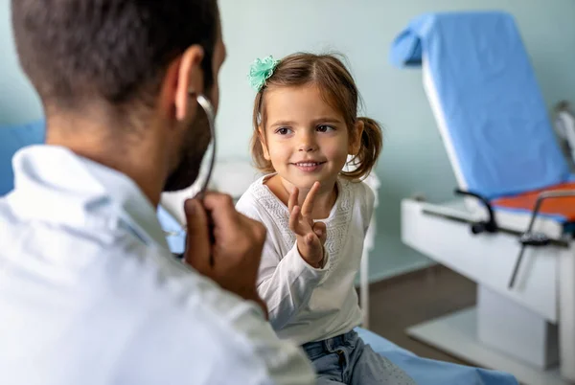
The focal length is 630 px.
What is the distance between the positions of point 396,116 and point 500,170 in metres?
0.58

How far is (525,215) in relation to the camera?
1.96 m

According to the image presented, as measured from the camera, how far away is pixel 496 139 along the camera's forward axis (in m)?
2.29

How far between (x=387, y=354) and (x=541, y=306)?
0.83 m

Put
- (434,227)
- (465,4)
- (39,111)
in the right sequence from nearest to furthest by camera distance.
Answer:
(39,111) → (434,227) → (465,4)

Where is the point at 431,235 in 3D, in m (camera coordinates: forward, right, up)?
(2.30, 0.53, -0.16)

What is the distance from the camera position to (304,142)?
106cm

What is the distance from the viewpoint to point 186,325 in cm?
52

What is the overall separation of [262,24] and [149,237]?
5.60 ft

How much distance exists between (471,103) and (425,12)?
0.68 metres

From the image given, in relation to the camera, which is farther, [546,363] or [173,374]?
[546,363]

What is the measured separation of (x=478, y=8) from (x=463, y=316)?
4.74 feet

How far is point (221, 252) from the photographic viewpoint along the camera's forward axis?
71 cm

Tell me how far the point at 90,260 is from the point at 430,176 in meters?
2.44

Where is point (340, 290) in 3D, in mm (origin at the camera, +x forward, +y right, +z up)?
(1103, 93, -172)

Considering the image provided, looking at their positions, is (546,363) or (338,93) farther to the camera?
(546,363)

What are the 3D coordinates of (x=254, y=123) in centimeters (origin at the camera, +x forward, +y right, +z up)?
(117, -6, 13)

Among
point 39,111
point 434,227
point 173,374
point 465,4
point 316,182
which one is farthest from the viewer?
point 465,4

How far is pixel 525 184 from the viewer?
2277mm

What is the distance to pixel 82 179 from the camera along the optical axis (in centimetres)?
60

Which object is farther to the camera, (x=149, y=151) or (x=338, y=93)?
(x=338, y=93)

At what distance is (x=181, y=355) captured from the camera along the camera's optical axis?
0.51 meters

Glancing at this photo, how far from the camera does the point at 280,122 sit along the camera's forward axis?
3.55 feet
